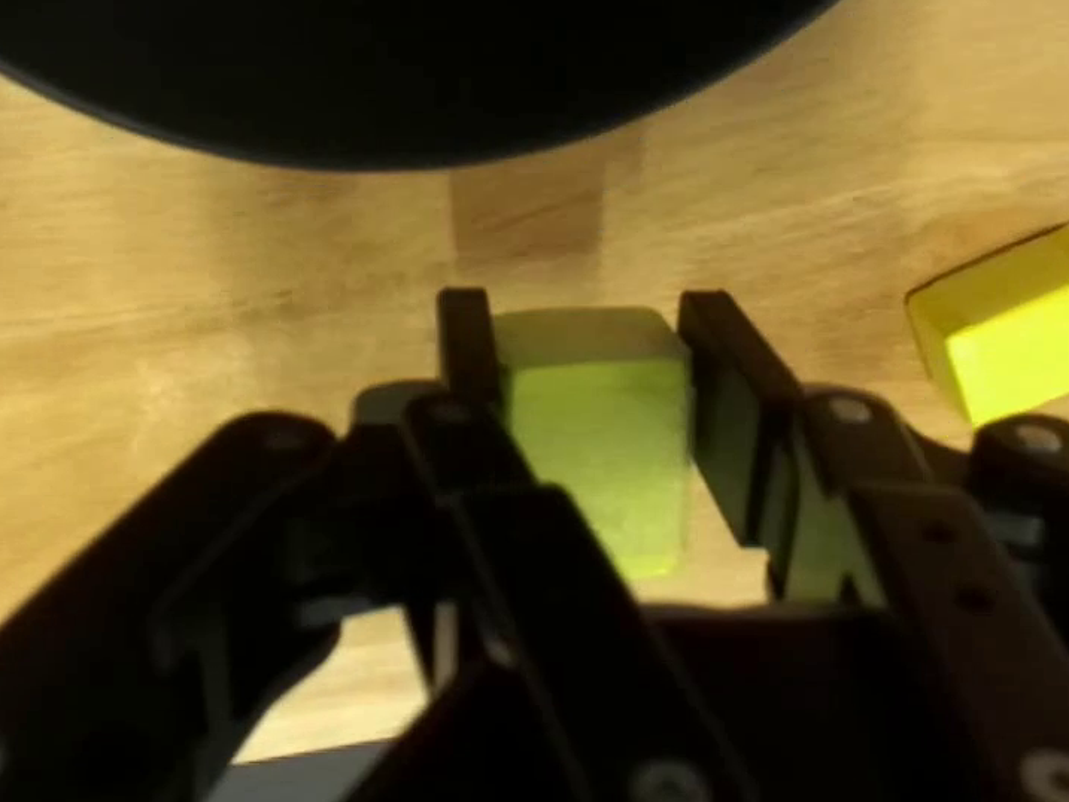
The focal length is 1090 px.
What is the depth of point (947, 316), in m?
0.231
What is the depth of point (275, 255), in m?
0.226
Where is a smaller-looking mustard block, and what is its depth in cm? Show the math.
Location: (1026, 325)
Edge pixels: (998, 251), (1058, 397)
Apparent size = √((1058 − 998)² + (397 − 251)²) = 158 px
Actual size ≈ 3.3 cm
Depth = focal length × actual size ÷ apparent size = 1090 × 3.3 ÷ 158 = 22.8 cm
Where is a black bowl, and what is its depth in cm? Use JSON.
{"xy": [430, 5], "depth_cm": 16.7}
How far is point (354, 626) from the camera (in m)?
0.282
